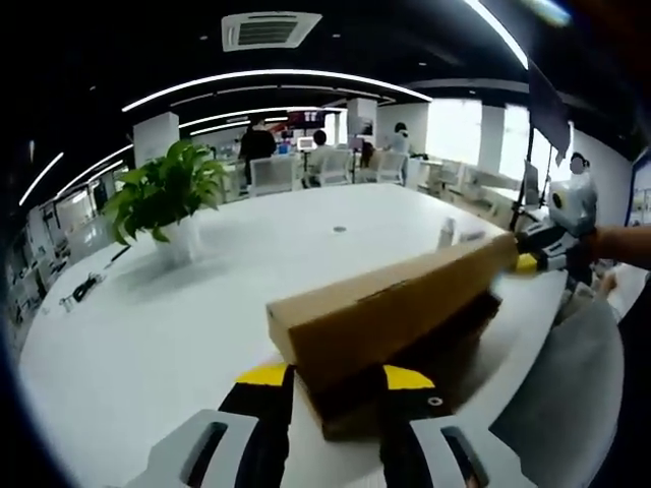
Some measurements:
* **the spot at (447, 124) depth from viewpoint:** 3.77 metres.
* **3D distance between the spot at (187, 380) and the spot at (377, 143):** 6.66 metres.
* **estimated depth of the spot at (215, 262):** 0.50 metres.
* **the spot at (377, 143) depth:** 5.52 metres.
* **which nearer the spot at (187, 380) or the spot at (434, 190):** The spot at (187, 380).
